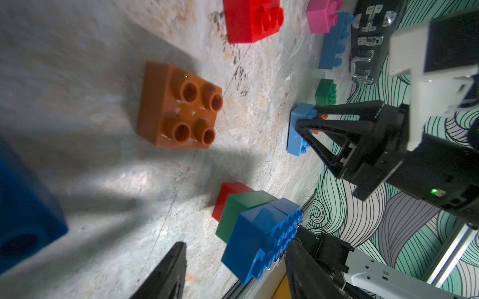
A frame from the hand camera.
Query: Figure out the distance from the fingertips to the brown square brick near x=179, y=106. Give it in cm.
Result: Roughly 7.7 cm.
